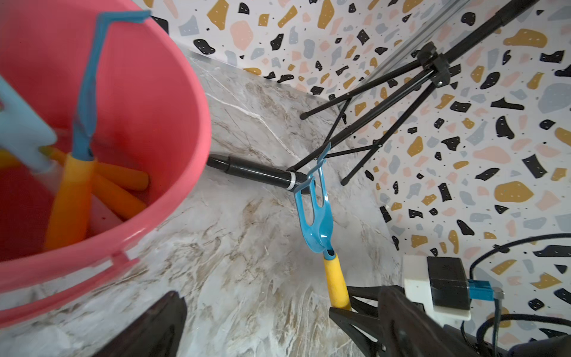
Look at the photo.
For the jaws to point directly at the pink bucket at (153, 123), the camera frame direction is up.
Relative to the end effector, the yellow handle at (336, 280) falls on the right.
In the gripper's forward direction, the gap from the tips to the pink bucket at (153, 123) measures 153 millimetres.
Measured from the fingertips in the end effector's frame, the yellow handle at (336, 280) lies 61 millimetres to the right, 103 millimetres down and 94 millimetres forward.
